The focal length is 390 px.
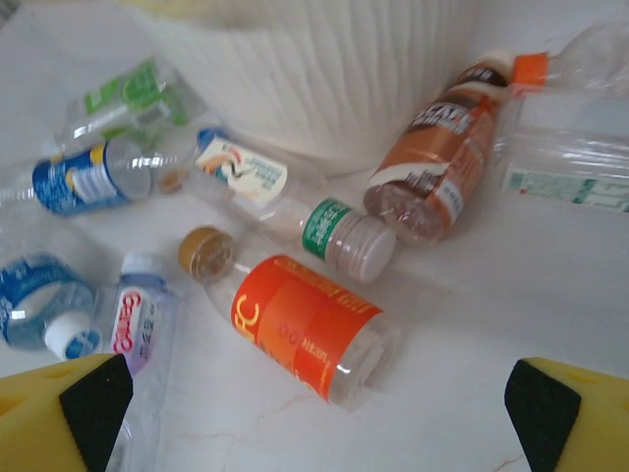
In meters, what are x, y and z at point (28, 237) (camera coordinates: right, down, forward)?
(-0.288, 0.002, 0.387)

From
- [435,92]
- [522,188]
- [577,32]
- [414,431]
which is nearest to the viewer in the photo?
[414,431]

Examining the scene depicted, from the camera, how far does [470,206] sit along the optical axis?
0.875 feet

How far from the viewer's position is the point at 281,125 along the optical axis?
25.6cm

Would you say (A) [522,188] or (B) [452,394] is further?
(A) [522,188]

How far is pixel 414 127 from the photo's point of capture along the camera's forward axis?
244 millimetres

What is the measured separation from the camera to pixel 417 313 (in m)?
0.245

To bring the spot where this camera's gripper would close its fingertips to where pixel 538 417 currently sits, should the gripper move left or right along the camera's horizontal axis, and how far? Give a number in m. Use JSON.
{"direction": "right", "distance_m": 0.047}

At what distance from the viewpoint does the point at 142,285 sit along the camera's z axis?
0.269 meters

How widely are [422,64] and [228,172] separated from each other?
5.66 inches

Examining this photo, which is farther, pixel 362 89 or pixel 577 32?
pixel 577 32

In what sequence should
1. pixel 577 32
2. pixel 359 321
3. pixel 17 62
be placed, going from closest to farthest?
pixel 359 321, pixel 577 32, pixel 17 62

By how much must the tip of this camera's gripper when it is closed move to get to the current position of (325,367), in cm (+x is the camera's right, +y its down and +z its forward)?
(0.5, 3.1, 9.6)

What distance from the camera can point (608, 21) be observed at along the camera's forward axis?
0.305 m

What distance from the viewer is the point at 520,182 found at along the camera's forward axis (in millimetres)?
236

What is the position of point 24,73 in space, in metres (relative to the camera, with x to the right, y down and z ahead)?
(-0.414, -0.233, 0.549)

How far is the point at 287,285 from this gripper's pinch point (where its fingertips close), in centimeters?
12.3

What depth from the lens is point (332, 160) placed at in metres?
0.289

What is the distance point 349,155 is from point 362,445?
191mm

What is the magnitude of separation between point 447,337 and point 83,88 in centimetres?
51.2

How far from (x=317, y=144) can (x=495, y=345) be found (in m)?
0.171

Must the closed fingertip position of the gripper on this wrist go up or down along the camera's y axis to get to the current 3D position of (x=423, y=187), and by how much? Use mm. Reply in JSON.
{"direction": "up", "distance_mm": 61}

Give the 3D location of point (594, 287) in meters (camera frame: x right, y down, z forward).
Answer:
(0.164, 0.030, 0.223)

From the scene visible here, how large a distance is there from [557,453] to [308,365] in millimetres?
130

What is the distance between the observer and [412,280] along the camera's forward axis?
254mm

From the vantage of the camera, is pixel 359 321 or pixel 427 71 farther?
pixel 427 71
